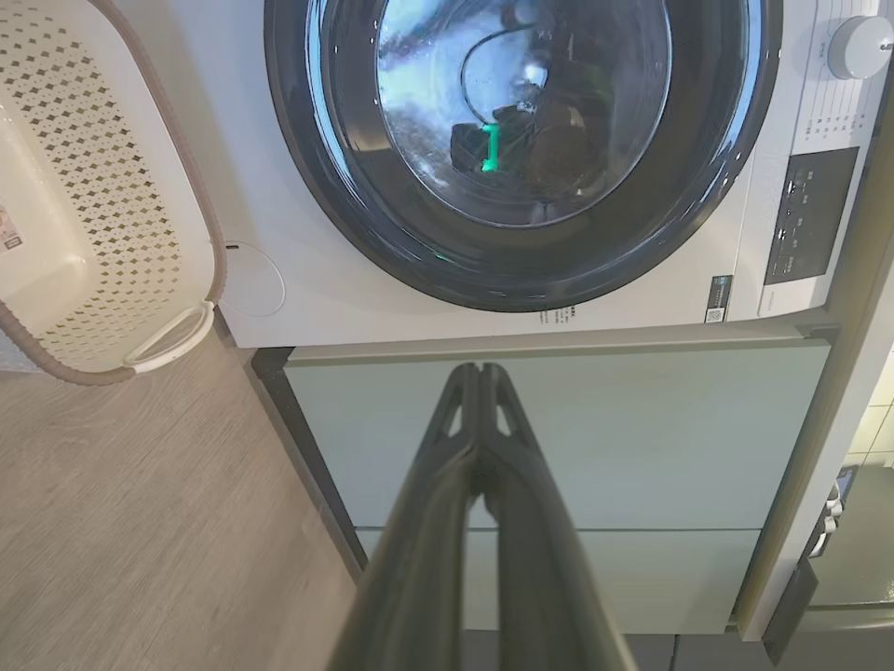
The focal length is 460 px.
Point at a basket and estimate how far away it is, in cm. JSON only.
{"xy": [61, 250], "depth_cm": 46.2}
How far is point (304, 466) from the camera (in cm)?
90.5
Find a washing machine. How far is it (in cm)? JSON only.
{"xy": [505, 166], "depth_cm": 52.8}
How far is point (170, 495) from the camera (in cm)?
59.0
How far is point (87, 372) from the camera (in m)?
0.341
